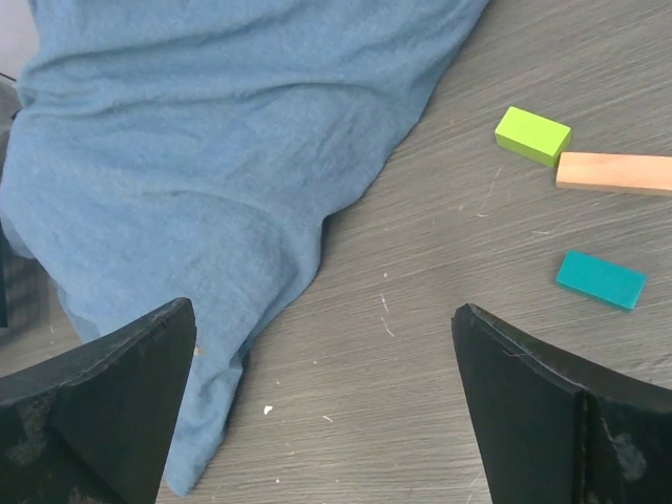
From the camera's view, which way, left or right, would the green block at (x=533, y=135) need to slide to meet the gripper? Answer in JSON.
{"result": "left"}
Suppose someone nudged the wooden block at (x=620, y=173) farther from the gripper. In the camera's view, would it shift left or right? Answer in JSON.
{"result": "right"}
